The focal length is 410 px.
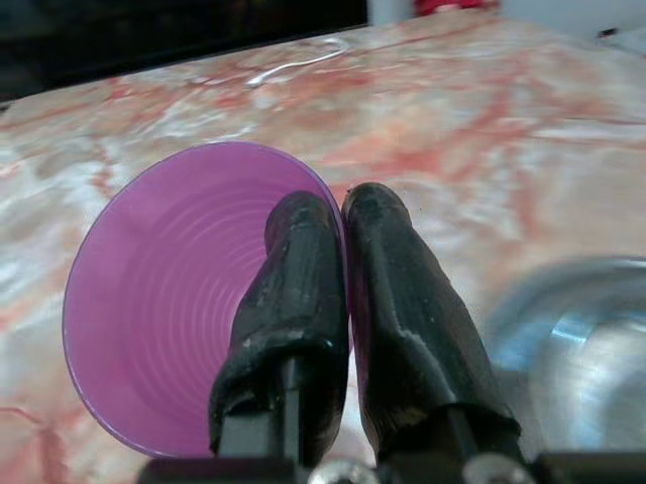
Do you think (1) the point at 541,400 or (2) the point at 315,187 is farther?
(1) the point at 541,400

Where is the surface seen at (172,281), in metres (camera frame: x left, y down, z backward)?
(0.046, 0.014, -0.125)

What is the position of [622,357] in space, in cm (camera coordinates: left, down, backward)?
(-14.1, 5.7, -19.0)

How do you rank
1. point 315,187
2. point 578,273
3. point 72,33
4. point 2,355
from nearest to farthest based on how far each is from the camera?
point 315,187
point 578,273
point 2,355
point 72,33

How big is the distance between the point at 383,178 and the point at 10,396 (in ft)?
0.979

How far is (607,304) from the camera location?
0.645 feet

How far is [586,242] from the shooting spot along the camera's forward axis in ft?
0.869

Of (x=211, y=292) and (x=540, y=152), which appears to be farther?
(x=540, y=152)

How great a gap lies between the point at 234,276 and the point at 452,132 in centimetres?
33.2

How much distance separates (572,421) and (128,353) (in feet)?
0.599

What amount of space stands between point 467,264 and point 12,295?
328 millimetres

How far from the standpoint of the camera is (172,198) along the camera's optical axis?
125 mm

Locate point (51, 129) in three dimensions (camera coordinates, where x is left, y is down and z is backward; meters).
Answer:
(0.376, -0.149, -0.562)

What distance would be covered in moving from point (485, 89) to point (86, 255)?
47.5cm

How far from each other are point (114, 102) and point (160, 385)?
630 mm

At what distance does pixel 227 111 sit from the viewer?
1.722ft

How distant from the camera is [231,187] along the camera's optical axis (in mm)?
123

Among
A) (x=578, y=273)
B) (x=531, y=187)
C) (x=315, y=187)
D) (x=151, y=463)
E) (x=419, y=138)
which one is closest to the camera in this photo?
(x=151, y=463)

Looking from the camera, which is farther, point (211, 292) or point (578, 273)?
point (578, 273)

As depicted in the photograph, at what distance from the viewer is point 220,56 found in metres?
0.733

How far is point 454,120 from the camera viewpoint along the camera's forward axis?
42.3cm

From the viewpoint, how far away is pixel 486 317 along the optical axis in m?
0.230

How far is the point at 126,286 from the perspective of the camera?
11.7cm
